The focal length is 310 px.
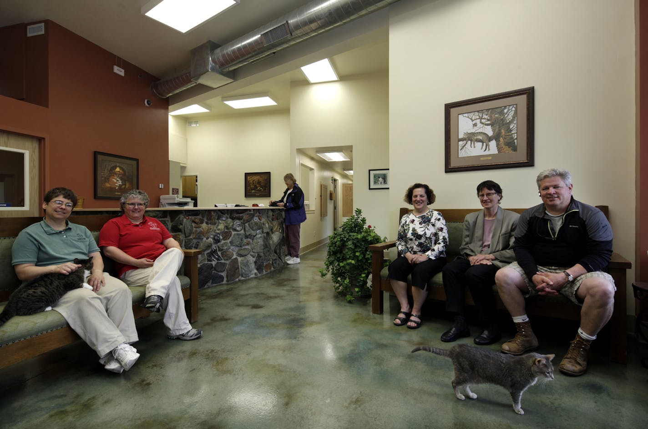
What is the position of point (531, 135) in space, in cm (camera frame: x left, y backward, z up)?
(-187, -276, 71)

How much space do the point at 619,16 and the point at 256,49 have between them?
3765mm

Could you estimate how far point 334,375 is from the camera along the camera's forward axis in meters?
1.82

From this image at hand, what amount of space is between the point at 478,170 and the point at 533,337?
1.60m

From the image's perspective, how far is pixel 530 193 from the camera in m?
2.79

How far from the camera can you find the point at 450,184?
319cm

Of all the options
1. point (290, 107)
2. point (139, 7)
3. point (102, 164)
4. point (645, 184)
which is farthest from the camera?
point (290, 107)

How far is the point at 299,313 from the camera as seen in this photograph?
2.92 m

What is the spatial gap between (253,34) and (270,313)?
3.61 m

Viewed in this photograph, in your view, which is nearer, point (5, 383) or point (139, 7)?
point (5, 383)

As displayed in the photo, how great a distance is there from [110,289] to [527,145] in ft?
11.5

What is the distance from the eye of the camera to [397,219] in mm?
3477

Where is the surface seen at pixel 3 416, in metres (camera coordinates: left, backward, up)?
(1.53, -1.46, -0.97)

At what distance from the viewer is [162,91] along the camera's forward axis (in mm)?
5871

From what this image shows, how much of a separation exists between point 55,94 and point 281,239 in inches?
149

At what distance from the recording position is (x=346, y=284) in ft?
10.8

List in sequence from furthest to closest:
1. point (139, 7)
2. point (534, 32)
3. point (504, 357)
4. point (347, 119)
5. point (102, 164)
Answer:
1. point (347, 119)
2. point (102, 164)
3. point (139, 7)
4. point (534, 32)
5. point (504, 357)

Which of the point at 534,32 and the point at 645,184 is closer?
the point at 645,184

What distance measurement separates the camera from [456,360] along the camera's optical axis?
5.18 feet

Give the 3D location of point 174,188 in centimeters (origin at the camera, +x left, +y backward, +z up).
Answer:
(376, -773, 67)

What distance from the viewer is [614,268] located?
1.92 m

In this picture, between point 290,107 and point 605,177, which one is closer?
point 605,177

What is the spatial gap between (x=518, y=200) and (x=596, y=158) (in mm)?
635
